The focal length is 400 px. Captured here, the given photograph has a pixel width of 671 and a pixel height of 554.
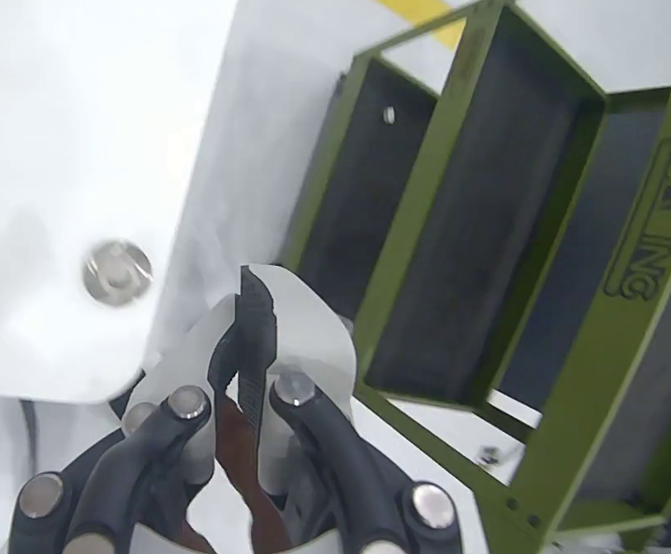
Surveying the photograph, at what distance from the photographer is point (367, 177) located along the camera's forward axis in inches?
40.02

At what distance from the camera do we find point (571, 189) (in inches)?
34.25

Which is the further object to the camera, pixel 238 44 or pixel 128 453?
pixel 238 44

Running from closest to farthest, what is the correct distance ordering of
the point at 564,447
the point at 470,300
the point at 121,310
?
the point at 121,310
the point at 564,447
the point at 470,300

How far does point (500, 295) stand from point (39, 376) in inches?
33.12

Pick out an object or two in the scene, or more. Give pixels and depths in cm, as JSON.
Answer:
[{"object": "green metal rack", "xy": [559, 246], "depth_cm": 86.4}]

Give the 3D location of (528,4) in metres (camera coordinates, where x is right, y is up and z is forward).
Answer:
(0.602, 0.855, 1.374)

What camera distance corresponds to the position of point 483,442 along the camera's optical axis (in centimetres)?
180.4

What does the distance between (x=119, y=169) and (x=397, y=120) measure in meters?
0.852

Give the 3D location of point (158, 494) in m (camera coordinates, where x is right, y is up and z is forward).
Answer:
(-0.035, -0.044, 0.070)

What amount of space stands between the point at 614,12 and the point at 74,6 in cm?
201.2

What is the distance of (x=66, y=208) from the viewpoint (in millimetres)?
271

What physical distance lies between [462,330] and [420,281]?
17.8 centimetres

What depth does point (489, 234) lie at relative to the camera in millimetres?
826

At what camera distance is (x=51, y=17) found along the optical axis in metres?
0.242

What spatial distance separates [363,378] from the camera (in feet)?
2.178

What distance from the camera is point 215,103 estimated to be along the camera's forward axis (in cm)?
87.9

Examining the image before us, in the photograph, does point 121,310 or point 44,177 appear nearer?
point 44,177
